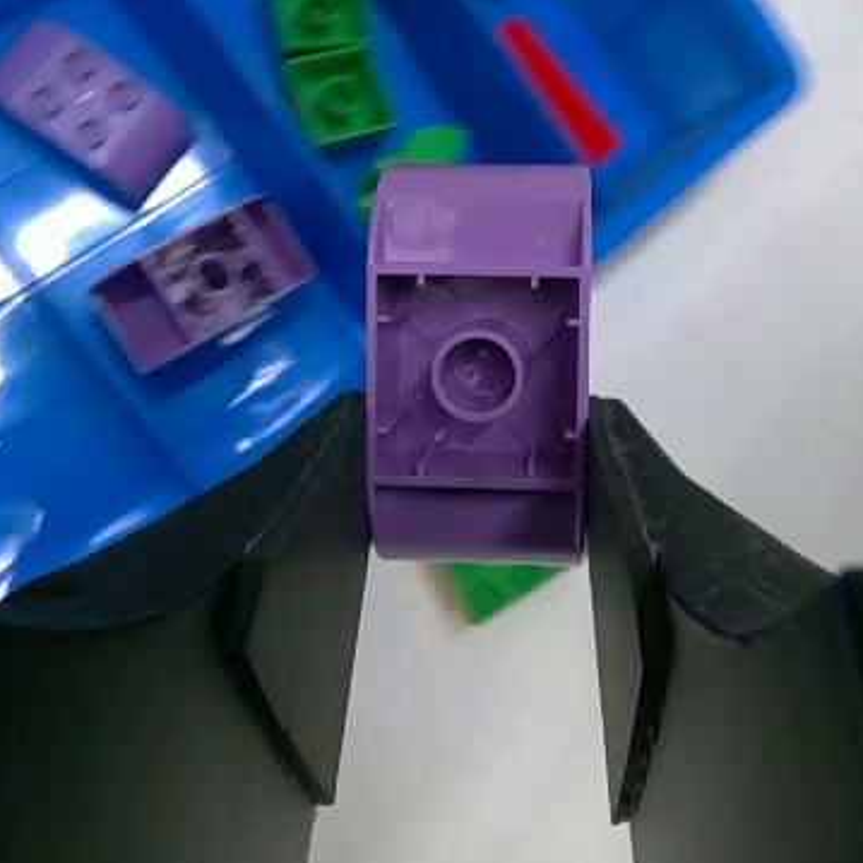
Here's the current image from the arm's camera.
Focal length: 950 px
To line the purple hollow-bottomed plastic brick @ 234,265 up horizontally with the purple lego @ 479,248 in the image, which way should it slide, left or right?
right
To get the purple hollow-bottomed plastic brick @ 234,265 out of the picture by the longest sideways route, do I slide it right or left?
right
